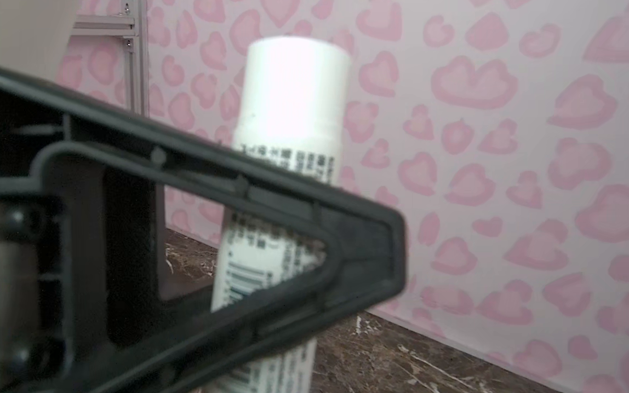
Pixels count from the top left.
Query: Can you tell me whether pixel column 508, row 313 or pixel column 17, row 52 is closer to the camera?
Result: pixel column 17, row 52
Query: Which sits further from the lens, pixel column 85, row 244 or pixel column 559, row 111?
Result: pixel column 559, row 111
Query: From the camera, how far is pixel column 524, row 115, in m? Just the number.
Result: 0.548
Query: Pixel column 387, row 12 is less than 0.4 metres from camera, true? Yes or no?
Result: No
